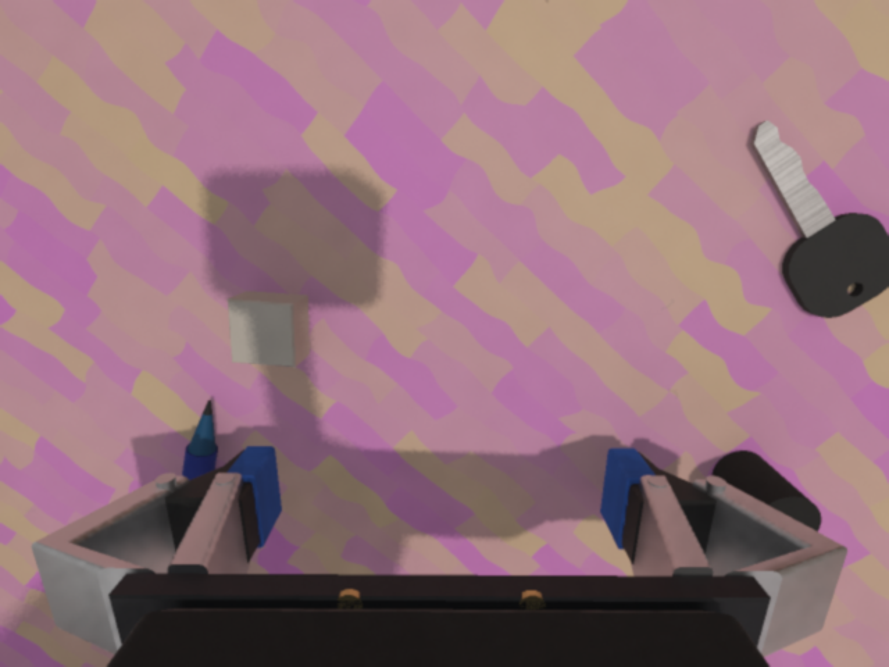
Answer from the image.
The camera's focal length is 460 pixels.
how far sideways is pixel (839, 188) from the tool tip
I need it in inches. right 4.2 inches
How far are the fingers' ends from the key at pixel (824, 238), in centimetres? 12.5 centimetres
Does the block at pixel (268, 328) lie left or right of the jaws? left
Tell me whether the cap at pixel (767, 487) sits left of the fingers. no
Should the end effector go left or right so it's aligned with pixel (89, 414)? left
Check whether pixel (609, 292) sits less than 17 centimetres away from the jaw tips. yes
